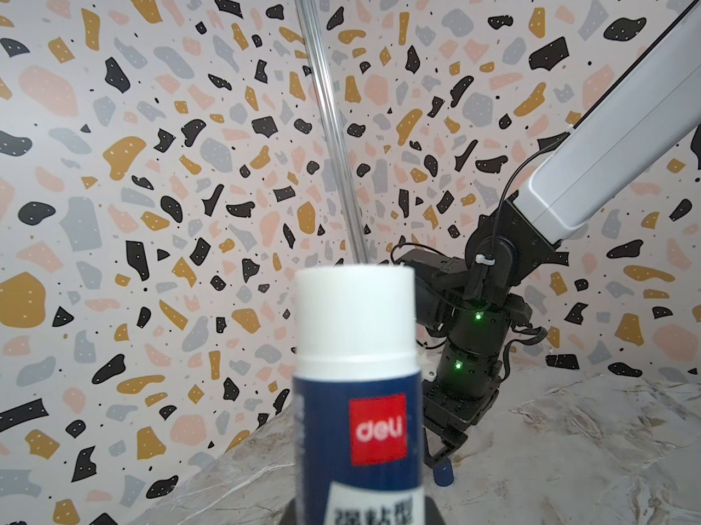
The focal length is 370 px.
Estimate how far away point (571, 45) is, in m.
0.565
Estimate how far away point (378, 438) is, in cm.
6.2
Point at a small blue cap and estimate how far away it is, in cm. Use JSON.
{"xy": [443, 473], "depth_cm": 46.8}
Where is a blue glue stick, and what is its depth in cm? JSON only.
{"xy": [358, 421], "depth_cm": 6.2}
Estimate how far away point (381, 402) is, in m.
0.062
